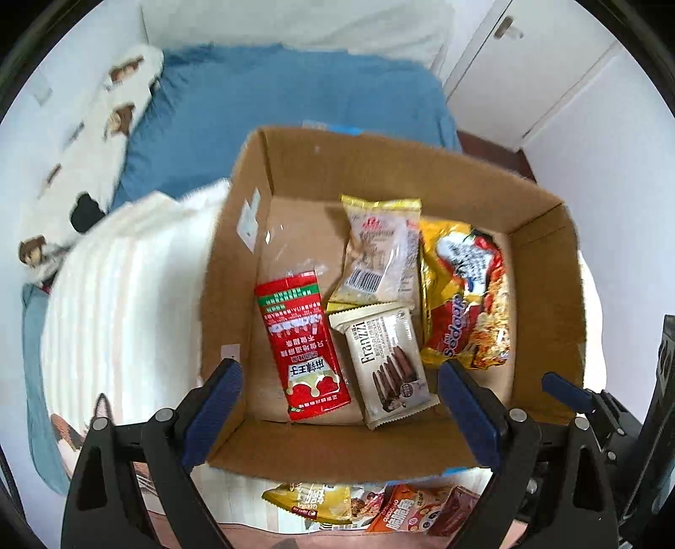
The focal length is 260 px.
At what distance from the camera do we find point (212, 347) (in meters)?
0.154

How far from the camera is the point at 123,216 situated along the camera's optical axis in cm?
25.7

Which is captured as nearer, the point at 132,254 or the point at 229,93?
the point at 132,254

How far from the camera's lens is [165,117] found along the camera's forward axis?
635 mm

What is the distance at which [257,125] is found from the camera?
0.671 m

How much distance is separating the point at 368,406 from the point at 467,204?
231 millimetres

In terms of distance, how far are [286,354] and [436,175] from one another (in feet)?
0.715

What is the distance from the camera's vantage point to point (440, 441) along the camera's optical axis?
187mm

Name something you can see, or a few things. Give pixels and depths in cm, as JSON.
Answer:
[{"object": "cardboard box", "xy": [380, 448], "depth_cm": 18.2}]

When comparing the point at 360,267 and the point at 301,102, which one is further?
the point at 301,102

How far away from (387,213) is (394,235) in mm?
24

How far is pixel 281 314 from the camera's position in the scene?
0.238 meters

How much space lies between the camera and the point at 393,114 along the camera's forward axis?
29.51 inches

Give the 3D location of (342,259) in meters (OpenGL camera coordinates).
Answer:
(0.007, 0.029, -0.264)

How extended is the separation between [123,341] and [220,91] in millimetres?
942

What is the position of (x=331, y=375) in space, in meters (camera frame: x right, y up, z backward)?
(-0.004, -0.082, -0.234)

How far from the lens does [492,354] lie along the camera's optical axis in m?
0.232

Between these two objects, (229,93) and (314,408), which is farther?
(229,93)
